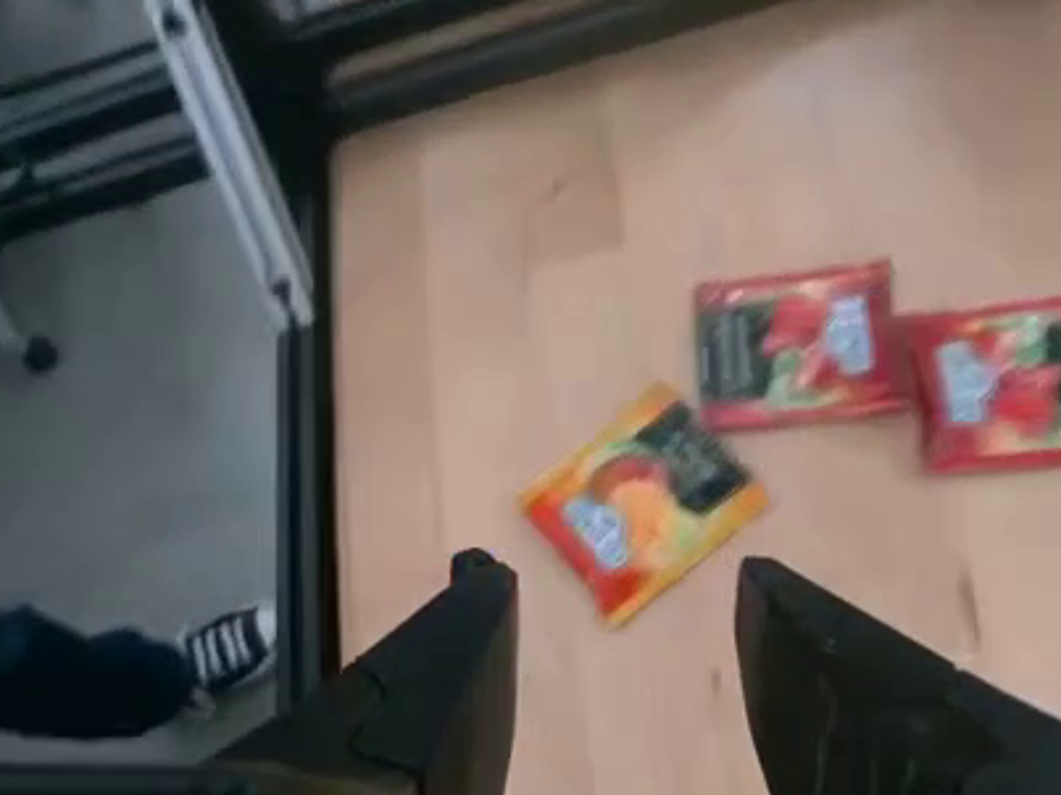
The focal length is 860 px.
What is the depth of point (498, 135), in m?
0.416
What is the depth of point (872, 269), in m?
0.337
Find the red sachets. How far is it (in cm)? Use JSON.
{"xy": [928, 356], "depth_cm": 31.8}
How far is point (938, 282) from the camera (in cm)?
33.0
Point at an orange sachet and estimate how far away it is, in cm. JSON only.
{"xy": [638, 496], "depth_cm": 32.9}
